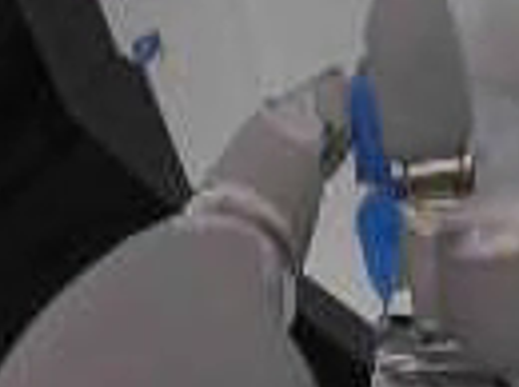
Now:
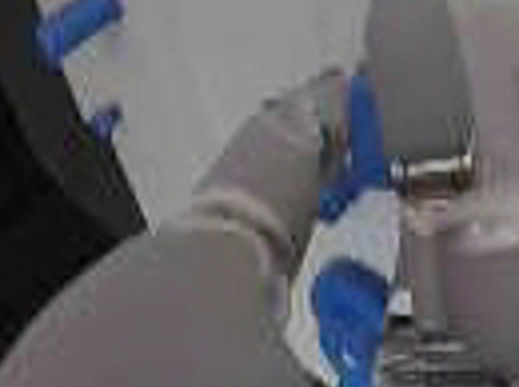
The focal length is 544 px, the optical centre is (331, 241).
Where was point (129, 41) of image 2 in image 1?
out of view
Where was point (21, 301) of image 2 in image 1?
[50, 252]
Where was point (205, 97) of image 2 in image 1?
[254, 14]
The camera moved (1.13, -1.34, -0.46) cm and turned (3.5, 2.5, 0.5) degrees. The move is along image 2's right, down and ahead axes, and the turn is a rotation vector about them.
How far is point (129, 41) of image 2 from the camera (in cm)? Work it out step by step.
In image 1: out of view, so can't triangulate
Estimated depth ≈ 22.6 cm
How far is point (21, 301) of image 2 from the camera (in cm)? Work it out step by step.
In image 1: (50, 252)
Lens distortion: too large to triangulate
Estimated depth ≈ 101.5 cm
